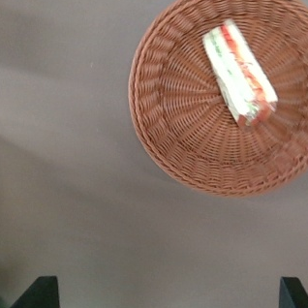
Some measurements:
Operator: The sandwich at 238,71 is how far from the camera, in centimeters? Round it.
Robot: The camera is 46 centimeters from the sandwich at 238,71.
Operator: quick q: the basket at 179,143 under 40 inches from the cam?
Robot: yes
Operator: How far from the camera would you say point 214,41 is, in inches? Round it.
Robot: It's 20 inches away.
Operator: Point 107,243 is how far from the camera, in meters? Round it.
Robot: Roughly 0.66 meters.
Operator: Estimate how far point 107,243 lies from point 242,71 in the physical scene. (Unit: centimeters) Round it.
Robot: Approximately 38 centimeters.
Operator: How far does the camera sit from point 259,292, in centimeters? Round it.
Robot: It's about 63 centimeters away.
